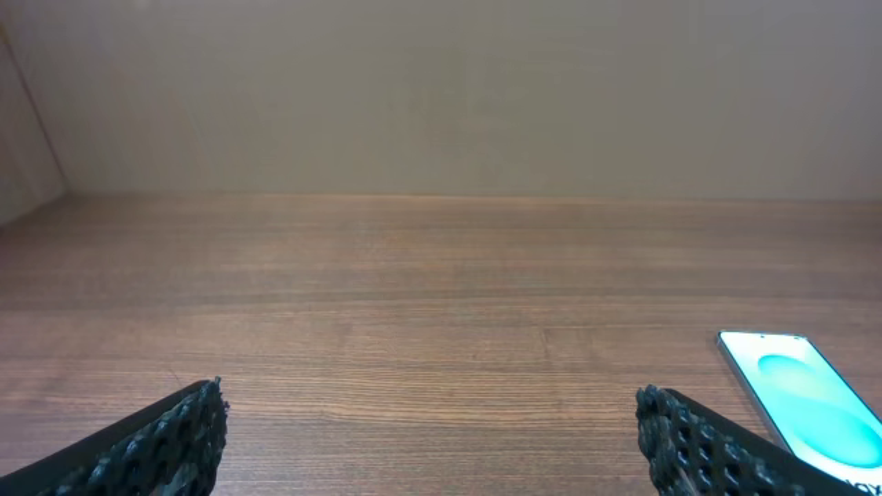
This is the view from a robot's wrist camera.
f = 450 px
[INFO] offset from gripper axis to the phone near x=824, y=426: 0.252 m to the right / 0.160 m down
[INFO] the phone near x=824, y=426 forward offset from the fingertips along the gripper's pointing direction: 0.139 m
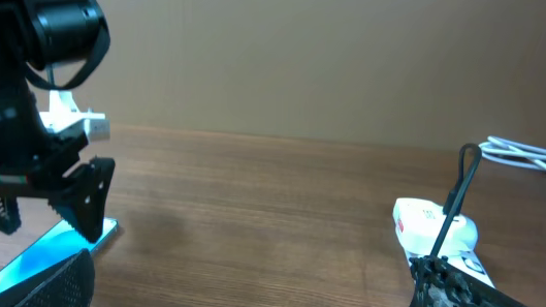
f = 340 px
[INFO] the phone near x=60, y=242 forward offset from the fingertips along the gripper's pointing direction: 0.207 m
